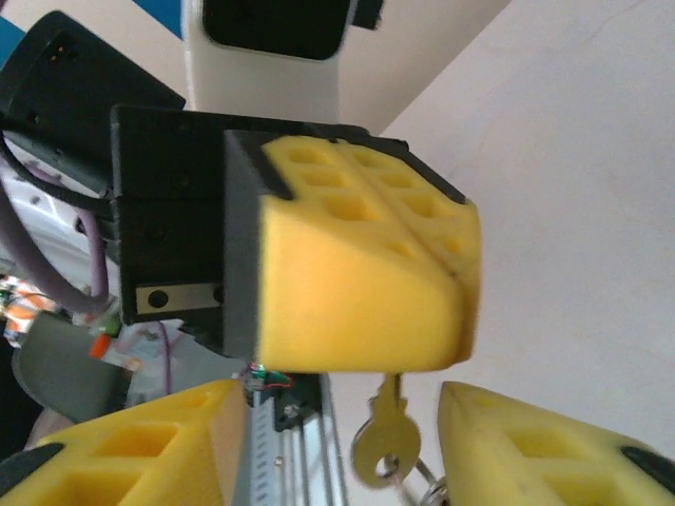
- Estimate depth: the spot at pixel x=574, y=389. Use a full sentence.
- Along the camera's viewing axis, the spot at pixel x=574, y=389 is 25.6 centimetres out.
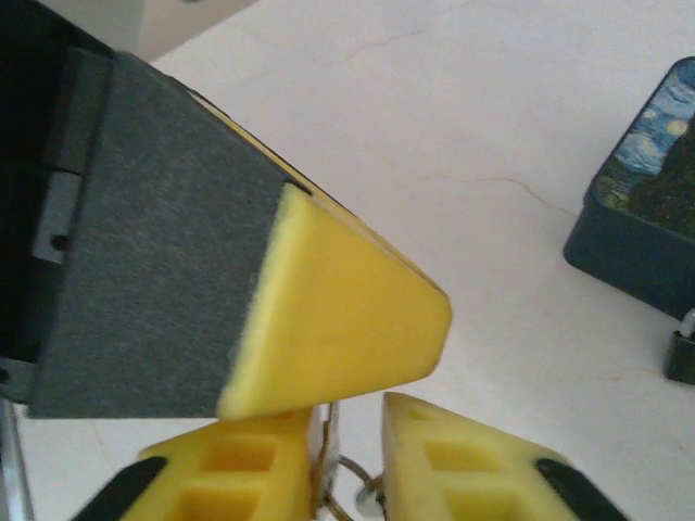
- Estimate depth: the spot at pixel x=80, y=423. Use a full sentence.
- Along the camera's viewing axis, the spot at pixel x=80, y=423 is 30.2 centimetres out.
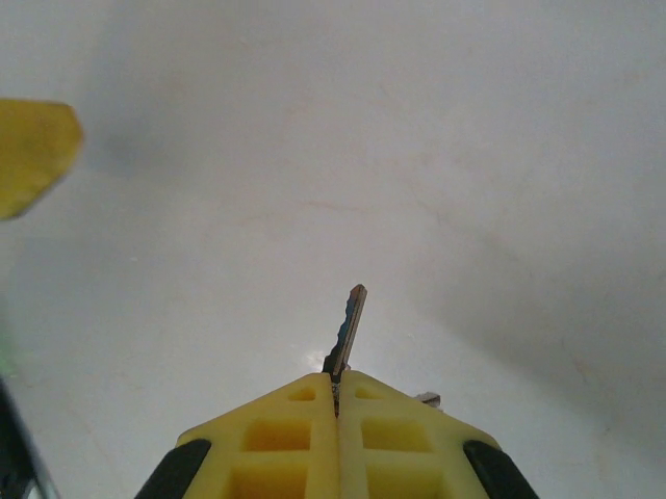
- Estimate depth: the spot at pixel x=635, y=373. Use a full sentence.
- Along the camera's viewing axis, the spot at pixel x=635, y=373 is 11.2 centimetres out.
